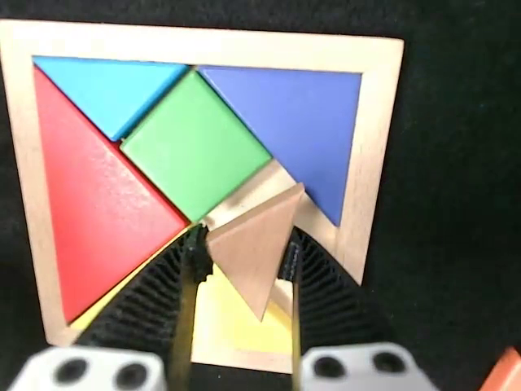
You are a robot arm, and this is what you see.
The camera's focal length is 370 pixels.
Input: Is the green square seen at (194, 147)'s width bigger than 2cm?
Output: yes
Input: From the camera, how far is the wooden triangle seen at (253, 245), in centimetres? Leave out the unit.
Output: 11.4
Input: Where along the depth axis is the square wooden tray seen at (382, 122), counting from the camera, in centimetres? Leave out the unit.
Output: 11.4
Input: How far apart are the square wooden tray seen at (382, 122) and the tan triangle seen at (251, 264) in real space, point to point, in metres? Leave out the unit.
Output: 0.060
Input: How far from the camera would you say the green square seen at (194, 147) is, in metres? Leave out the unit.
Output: 0.118
